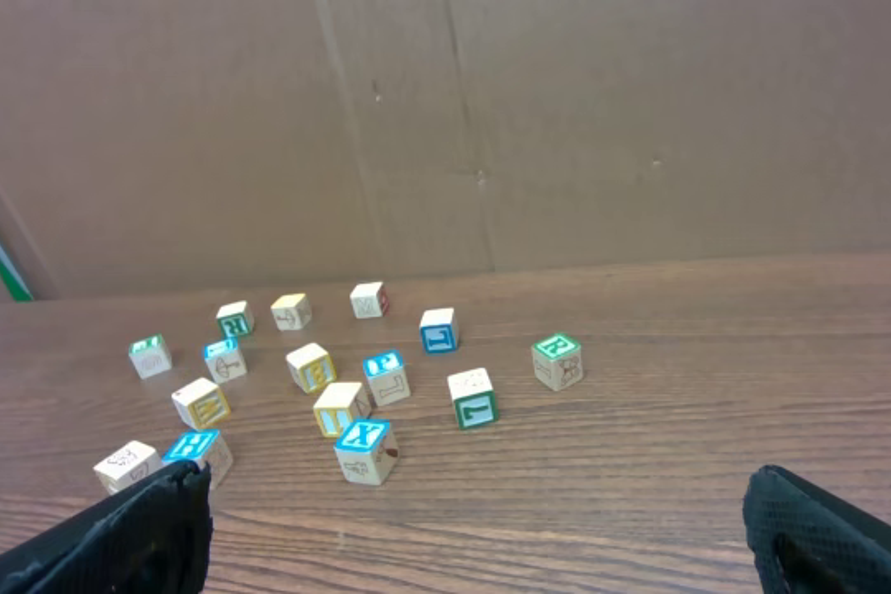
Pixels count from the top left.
<question>To check whether a tray fits between them, you run a ruler from the blue-faced cube located at (x=368, y=451) toward the pale line-marked cube located at (x=129, y=464). Which way in the picture does it point, right or left?</question>
<answer>Left.</answer>
<question>Would swinging the camera left bring the pale line-marked cube located at (x=129, y=464) closer to the middle of the image?</question>
<answer>Yes.</answer>
<question>Which is nearer to bumping into the bottom border of the picture: the blue H-marked wooden cube located at (x=438, y=327) or the pale line-marked cube located at (x=129, y=464)?</question>
<answer>The pale line-marked cube.</answer>
<question>Sweeping a ruler's edge top-to-bottom across the picture, which object does it meet first, the blue H-marked wooden cube located at (x=438, y=327) or the pale line-marked cube located at (x=129, y=464)?</question>
<answer>The blue H-marked wooden cube.</answer>
